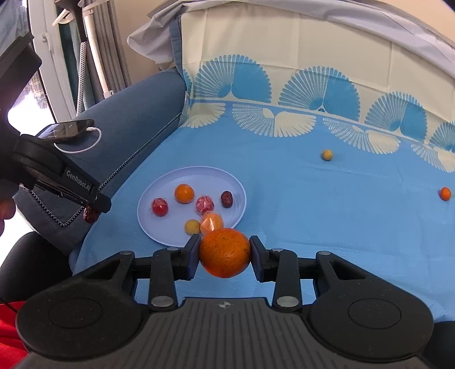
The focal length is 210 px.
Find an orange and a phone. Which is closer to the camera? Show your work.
Orange: pixel (225, 250), depth ~ 12.1 cm
Phone: pixel (65, 131), depth ~ 34.2 cm
Comparison: 12.1 < 34.2
Answer: orange
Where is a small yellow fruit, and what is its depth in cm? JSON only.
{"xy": [192, 226], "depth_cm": 34.5}
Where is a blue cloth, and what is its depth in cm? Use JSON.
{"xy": [372, 209], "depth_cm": 35.5}
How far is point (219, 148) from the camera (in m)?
0.554
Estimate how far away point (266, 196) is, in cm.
41.2
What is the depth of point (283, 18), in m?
0.487
